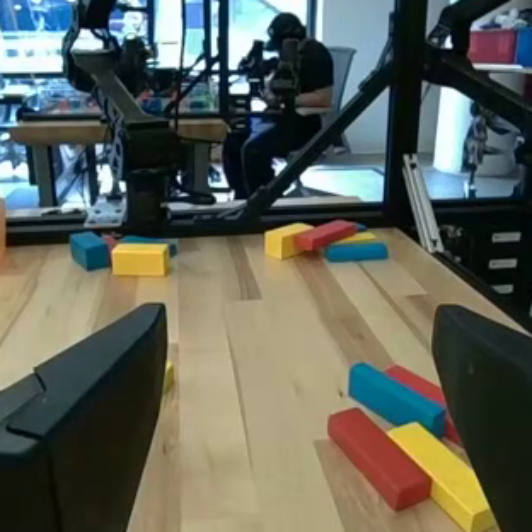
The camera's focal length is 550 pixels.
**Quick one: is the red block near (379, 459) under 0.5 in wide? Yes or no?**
No.

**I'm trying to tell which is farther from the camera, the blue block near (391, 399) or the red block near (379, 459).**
The blue block.

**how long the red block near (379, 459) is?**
3.0 in.

